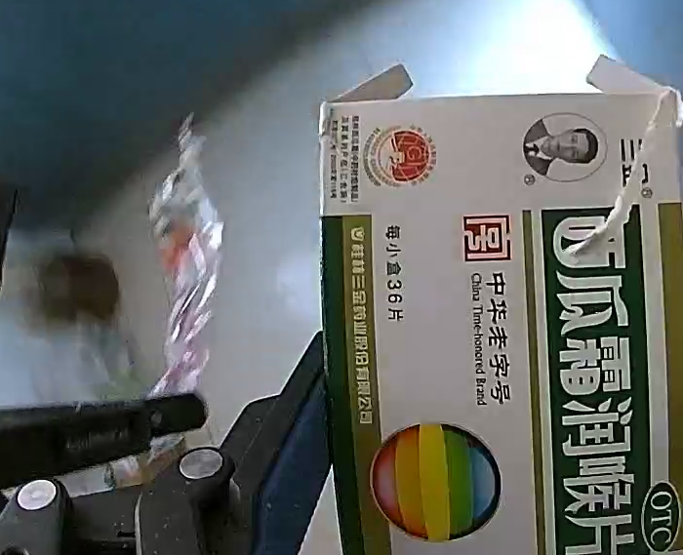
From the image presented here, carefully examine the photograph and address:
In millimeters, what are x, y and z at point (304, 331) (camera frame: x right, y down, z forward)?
(-62, 88, 986)

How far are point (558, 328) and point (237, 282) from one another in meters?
0.993

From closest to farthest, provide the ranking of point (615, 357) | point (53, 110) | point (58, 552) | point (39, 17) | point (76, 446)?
point (58, 552), point (615, 357), point (76, 446), point (39, 17), point (53, 110)

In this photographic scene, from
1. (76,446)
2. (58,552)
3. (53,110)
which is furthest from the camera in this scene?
(53,110)

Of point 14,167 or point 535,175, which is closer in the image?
point 535,175

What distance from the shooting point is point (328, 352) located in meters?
0.105

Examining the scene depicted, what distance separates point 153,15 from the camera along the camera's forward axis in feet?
2.883

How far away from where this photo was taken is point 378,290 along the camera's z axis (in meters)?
0.102

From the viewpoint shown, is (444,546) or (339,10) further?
(339,10)

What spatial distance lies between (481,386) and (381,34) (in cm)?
96.3

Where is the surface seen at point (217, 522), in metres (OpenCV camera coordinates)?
(-0.020, 0.035, 0.080)

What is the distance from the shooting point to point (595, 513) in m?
0.093

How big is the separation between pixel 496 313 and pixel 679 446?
4.1 cm

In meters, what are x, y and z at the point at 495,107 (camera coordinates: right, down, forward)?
(0.026, -0.029, 0.099)

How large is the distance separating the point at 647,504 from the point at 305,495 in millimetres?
59

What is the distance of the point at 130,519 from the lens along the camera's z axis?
0.082m

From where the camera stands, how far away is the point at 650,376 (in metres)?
0.092

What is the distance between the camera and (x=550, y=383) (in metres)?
0.096

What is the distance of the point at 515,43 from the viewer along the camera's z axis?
84.0 centimetres

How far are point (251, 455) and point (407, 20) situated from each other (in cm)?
96.8

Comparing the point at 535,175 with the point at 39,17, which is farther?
the point at 39,17

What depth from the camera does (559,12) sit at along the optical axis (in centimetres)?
80.7

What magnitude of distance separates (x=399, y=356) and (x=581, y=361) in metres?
0.031
